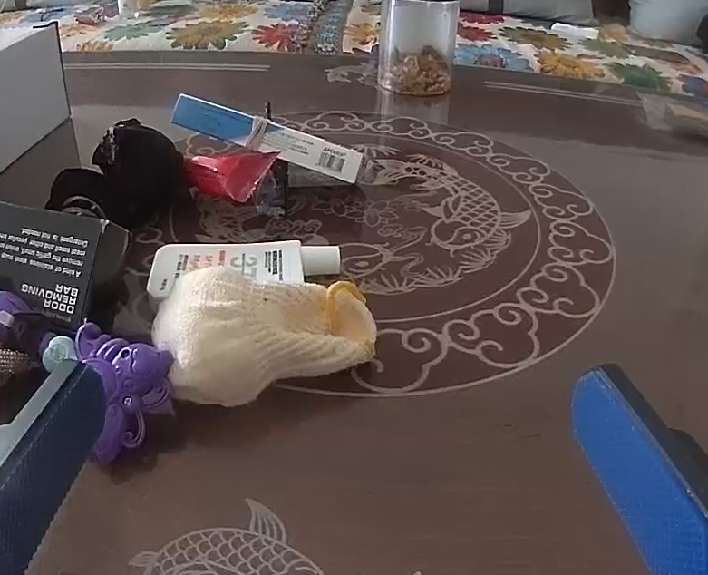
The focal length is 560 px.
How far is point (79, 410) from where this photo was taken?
101 mm

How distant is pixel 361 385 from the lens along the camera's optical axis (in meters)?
0.266

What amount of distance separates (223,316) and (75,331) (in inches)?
3.07

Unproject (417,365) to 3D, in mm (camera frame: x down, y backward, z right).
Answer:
(39, -277, 32)

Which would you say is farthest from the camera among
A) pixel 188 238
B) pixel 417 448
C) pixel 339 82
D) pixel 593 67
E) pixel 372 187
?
pixel 593 67

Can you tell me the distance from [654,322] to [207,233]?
28.8 centimetres

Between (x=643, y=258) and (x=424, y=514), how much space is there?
0.808 ft

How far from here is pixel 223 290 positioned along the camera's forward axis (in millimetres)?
245

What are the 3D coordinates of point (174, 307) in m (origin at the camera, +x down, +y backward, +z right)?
(0.011, -0.243, -0.080)

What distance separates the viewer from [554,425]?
24.8 cm

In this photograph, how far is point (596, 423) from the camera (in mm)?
105

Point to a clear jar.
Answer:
[419, 37]

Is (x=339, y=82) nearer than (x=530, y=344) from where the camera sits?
No

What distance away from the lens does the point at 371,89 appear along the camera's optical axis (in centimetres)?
56.9

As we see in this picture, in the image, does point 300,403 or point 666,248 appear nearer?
point 300,403

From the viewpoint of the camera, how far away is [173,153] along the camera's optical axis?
1.132ft

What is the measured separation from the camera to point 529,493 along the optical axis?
220 millimetres

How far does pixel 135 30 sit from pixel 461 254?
97.0 cm
